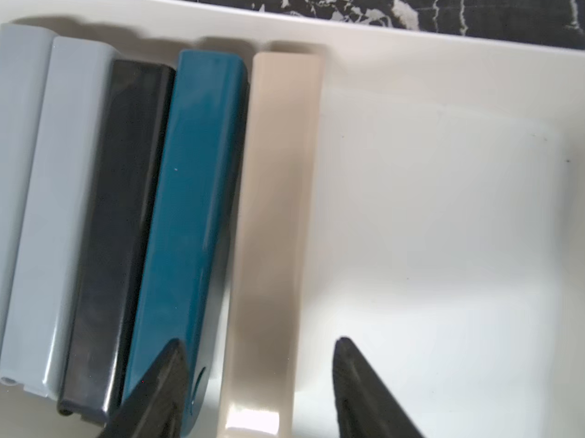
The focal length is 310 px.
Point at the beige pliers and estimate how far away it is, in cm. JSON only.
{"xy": [272, 208], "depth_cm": 11.0}
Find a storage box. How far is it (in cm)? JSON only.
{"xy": [550, 232], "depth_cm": 13.4}
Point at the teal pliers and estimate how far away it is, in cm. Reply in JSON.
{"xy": [196, 208], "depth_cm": 11.4}
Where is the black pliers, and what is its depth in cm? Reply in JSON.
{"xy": [118, 232], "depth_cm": 11.8}
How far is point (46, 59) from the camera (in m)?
0.127
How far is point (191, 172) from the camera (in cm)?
11.5
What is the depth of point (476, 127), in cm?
14.0
